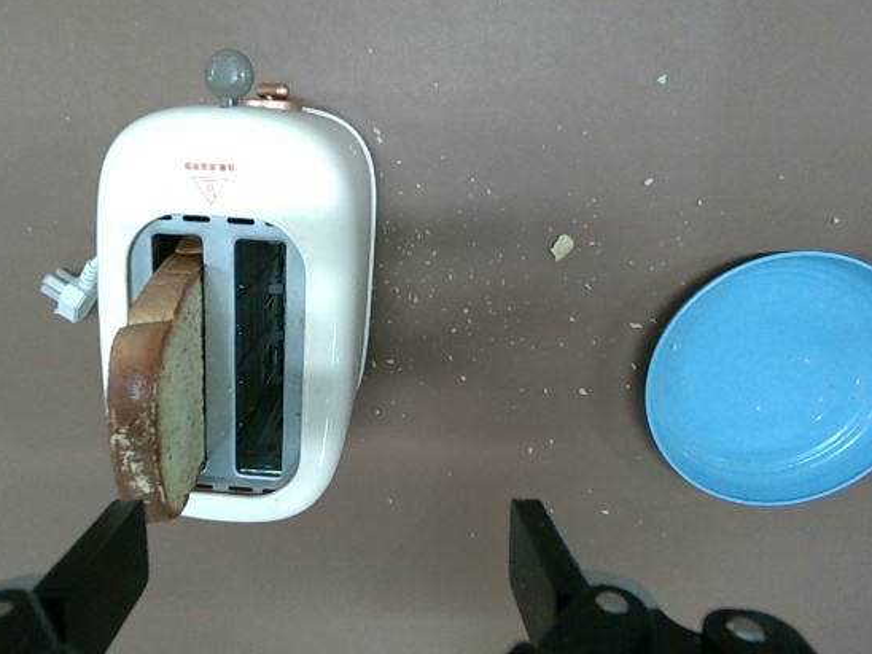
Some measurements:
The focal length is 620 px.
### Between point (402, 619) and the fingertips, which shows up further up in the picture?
The fingertips.

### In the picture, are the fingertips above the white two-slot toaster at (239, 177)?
No.

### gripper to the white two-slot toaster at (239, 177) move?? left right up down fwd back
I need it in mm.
Left: 51 millimeters, then up: 98 millimeters, then forward: 132 millimeters.

